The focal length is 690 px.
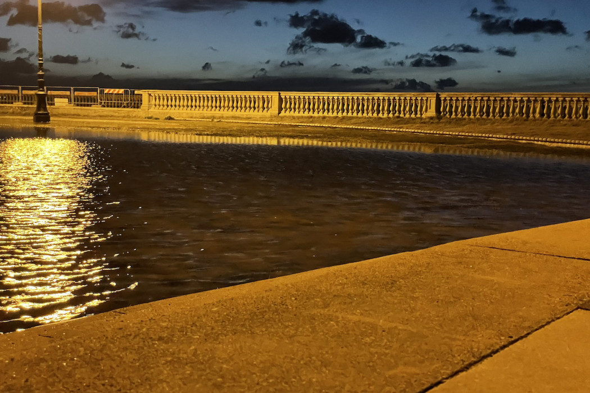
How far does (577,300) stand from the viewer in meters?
4.56

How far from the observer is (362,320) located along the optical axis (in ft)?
13.3

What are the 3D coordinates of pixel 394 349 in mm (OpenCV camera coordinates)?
(518, 795, 3562)

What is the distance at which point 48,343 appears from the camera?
11.9ft

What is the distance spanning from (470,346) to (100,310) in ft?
8.02

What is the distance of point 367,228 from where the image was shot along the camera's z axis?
303 inches

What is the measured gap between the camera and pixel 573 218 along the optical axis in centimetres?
860

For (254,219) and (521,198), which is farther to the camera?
(521,198)

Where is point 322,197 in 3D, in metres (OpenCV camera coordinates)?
(0.40, 0.02, 10.01)

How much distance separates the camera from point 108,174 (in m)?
12.2

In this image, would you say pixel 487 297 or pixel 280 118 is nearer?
pixel 487 297

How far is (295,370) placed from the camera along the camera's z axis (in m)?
3.26

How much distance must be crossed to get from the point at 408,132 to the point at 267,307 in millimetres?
25160

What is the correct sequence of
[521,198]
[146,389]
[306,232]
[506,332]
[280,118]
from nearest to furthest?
[146,389] < [506,332] < [306,232] < [521,198] < [280,118]

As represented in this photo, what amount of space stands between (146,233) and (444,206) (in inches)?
167

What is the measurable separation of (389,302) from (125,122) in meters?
34.6

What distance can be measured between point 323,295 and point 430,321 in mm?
824

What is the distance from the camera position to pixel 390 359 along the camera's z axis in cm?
342

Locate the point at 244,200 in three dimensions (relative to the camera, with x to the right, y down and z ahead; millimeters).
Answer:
(-697, 58, 9500)

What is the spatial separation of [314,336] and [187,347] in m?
0.69

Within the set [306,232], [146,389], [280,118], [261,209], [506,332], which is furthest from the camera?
[280,118]

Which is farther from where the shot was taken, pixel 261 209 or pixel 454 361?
pixel 261 209

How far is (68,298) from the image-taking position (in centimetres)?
488
